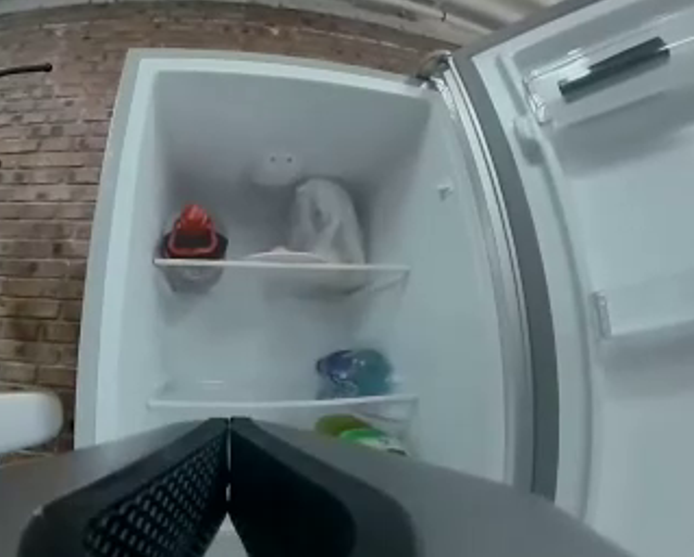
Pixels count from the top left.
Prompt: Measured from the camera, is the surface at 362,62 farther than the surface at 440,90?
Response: Yes.

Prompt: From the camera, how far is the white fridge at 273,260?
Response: Around 48.6 centimeters.

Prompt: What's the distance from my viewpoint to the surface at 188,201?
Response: Around 65.2 centimeters.

